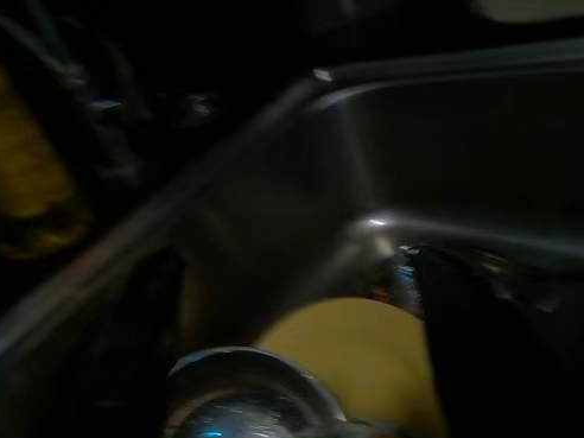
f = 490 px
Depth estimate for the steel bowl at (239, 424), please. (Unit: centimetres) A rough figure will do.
About 35 cm from the camera.

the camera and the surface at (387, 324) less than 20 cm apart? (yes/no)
no

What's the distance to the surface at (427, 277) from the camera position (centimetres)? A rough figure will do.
10 cm from the camera.

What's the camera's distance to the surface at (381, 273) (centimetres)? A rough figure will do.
Estimated at 50 cm.

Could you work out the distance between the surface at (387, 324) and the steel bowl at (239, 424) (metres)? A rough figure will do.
~0.14 m

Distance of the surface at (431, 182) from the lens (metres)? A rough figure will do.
Around 0.53 m.

